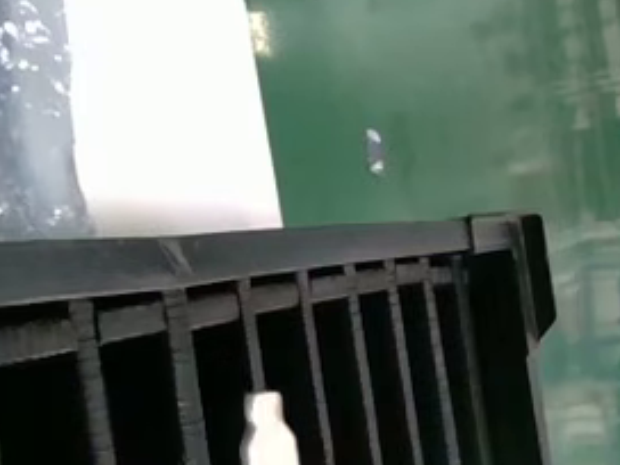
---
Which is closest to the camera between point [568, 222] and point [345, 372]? Point [345, 372].
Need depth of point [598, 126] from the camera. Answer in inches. 183.2 in.
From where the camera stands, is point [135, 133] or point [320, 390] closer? Point [320, 390].
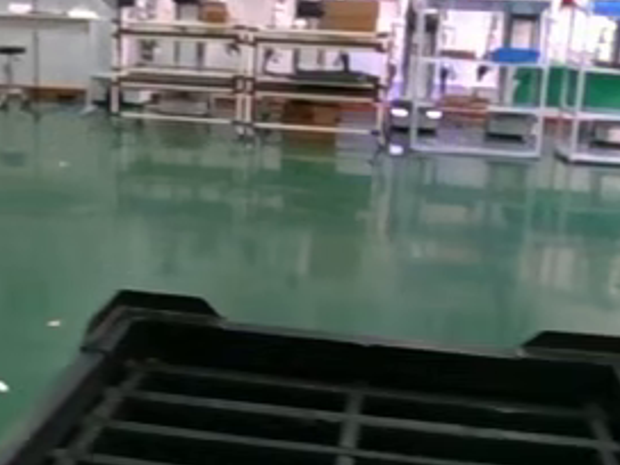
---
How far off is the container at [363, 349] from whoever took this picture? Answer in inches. 21.6 in.
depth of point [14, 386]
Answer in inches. 95.5 in.
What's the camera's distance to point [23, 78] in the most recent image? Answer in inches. 270.5 in.
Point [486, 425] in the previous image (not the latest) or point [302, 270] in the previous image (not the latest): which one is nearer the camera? Point [302, 270] in the previous image (not the latest).
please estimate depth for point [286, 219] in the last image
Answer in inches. 173.7 in.
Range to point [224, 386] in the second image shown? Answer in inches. 21.2 in.
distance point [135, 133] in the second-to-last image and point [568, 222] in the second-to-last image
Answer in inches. 149.6 in.
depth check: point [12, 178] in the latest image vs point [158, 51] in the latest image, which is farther Point [158, 51] in the latest image.
